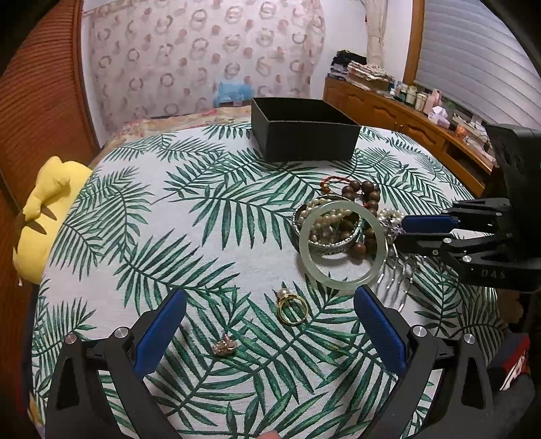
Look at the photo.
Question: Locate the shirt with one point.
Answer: This photo doesn't show any shirt.

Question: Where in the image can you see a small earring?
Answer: (225,348)

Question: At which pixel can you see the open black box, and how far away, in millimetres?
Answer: (304,135), 229 mm

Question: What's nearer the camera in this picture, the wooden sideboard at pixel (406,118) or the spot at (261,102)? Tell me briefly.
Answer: The spot at (261,102) is closest.

